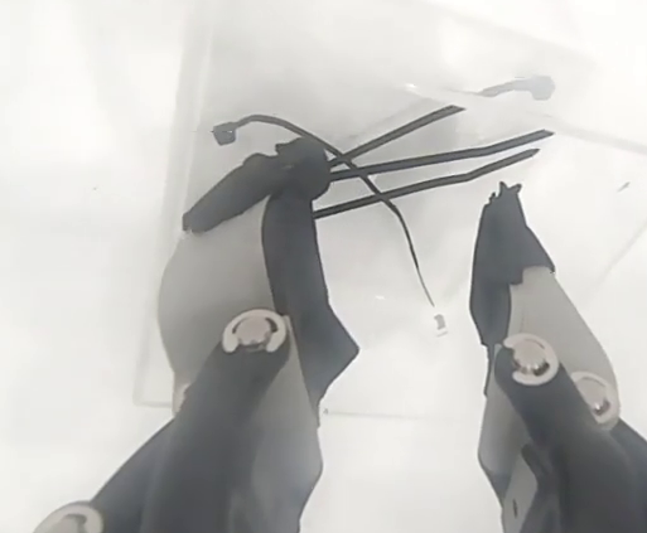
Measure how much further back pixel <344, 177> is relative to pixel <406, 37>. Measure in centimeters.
2.4
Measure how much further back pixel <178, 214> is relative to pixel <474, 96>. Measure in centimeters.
2.2
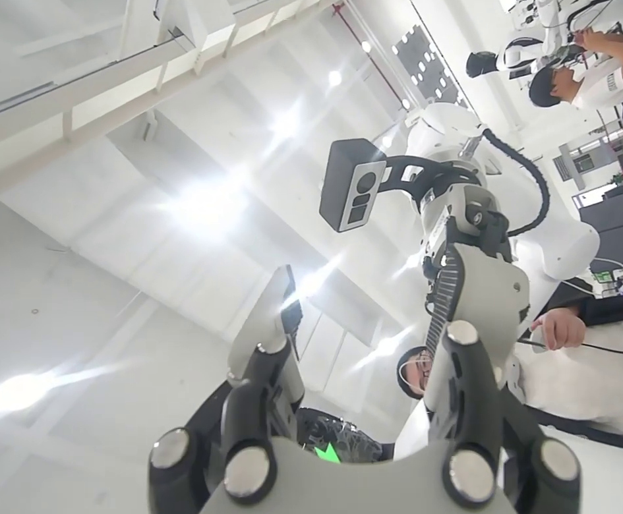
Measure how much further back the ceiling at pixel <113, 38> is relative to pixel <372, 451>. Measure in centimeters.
444.5
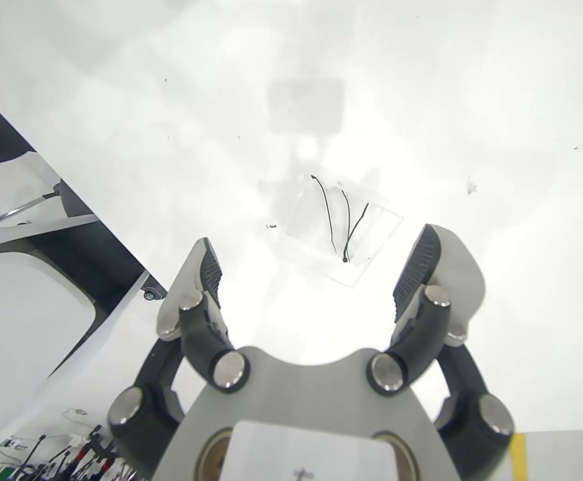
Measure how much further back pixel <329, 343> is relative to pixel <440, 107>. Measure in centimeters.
17.4
